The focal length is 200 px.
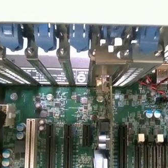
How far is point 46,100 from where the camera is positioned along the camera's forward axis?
236mm

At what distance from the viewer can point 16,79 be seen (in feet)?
0.667

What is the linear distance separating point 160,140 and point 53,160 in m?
0.120

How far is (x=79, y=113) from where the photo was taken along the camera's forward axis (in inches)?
9.19

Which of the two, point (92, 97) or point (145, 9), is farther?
point (92, 97)

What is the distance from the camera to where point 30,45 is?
0.127 metres

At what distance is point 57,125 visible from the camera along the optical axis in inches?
9.08

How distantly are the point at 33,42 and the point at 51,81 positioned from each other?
0.090 metres

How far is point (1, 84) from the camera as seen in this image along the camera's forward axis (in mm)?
222

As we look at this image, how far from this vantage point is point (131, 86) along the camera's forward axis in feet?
0.783

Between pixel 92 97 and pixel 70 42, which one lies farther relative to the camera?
pixel 92 97

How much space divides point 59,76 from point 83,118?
2.59 inches

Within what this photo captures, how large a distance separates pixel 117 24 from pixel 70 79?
11.7 centimetres

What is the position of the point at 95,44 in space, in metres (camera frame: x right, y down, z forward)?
(0.007, -0.025, 0.129)

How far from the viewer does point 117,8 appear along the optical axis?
0.089 metres

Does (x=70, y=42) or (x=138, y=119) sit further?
(x=138, y=119)

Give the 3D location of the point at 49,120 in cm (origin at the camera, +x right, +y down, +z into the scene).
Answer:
(-4.0, 4.2, 23.2)
